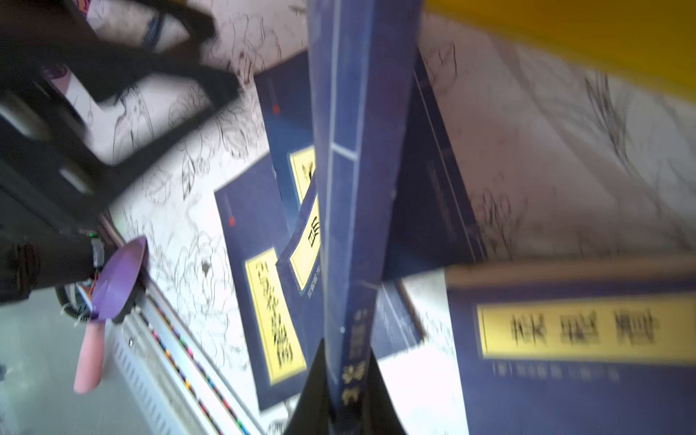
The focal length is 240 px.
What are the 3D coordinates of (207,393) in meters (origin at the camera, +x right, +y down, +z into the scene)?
(-0.146, 0.184, 0.266)

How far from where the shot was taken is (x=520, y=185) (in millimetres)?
156

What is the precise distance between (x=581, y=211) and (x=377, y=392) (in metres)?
0.159

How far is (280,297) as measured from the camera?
203 millimetres

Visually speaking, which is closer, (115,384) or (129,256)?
(129,256)

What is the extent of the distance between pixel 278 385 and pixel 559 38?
0.938 feet

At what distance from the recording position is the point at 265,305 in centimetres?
20.5

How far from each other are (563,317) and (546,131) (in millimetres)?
102

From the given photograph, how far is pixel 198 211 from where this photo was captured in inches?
10.94

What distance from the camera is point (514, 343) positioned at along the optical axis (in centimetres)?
13.9

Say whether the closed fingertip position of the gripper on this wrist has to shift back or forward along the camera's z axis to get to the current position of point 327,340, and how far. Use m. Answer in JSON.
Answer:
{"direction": "back", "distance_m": 0.035}

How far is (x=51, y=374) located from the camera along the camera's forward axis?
0.413 m

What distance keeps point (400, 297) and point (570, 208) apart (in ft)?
0.384

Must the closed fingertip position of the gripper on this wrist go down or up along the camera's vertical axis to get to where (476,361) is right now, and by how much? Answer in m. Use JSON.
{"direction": "down", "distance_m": 0.033}

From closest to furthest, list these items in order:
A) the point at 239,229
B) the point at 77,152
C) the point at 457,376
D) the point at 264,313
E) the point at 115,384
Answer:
the point at 77,152 < the point at 457,376 < the point at 264,313 < the point at 239,229 < the point at 115,384

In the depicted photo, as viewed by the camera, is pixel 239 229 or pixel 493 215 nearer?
pixel 493 215

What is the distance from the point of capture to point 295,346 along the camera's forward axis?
19.2 centimetres

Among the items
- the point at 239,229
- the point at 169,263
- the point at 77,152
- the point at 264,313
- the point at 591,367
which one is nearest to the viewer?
the point at 77,152

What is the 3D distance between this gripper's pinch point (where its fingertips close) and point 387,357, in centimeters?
11.0

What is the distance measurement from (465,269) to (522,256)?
0.037 metres

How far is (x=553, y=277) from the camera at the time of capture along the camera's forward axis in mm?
132

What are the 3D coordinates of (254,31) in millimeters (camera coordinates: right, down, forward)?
(-90, -173, 250)

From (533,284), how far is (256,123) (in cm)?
25.2

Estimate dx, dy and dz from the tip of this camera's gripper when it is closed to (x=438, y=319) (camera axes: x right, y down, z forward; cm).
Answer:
(6.9, 2.0, 8.0)

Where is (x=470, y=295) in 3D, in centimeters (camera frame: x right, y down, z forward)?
(7.5, 4.5, 14.3)

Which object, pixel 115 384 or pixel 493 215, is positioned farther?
pixel 115 384

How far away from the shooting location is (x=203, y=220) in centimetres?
27.4
